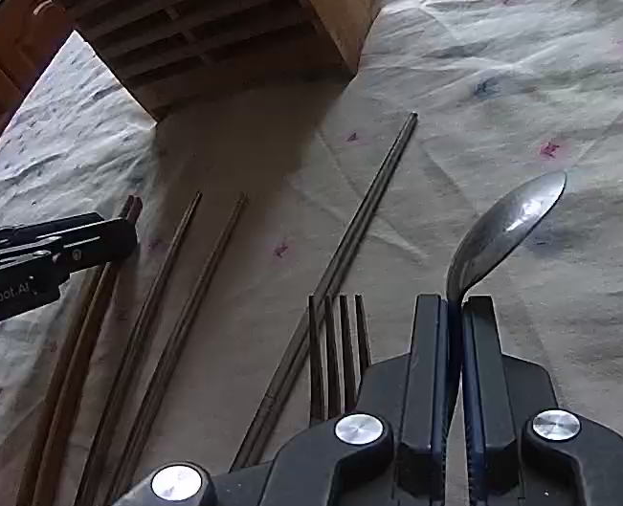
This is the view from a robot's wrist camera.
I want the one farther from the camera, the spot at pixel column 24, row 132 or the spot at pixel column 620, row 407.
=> The spot at pixel column 24, row 132
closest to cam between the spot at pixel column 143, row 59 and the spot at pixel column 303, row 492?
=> The spot at pixel column 303, row 492
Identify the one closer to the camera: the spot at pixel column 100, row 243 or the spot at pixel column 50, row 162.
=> The spot at pixel column 100, row 243
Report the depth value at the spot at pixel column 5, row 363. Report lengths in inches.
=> Approximately 11.4 inches
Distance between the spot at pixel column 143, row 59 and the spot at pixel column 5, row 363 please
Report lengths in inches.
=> Approximately 7.2 inches
